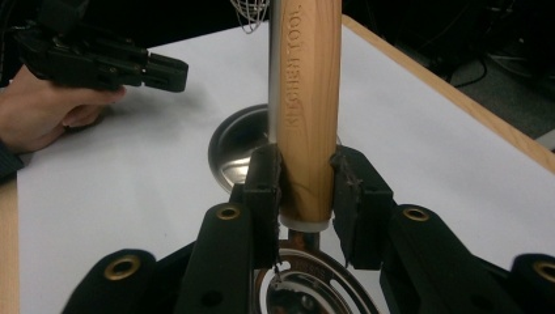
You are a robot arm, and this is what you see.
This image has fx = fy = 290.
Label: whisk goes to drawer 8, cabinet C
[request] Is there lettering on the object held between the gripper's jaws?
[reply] Yes, there is
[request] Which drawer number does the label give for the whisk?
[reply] The label says the whisk goes to drawer 8.
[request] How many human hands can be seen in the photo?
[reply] One hand
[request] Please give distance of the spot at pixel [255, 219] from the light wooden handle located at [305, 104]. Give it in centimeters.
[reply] 4.1 centimetres
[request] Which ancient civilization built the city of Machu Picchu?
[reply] Machu Picchu was built by the Inca.
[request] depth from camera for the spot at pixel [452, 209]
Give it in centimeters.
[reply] 27.6 centimetres
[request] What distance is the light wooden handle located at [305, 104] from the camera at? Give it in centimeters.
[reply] 9.3 centimetres
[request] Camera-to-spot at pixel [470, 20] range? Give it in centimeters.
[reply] 123.4 centimetres
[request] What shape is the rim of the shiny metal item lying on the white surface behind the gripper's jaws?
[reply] Its rim is round.
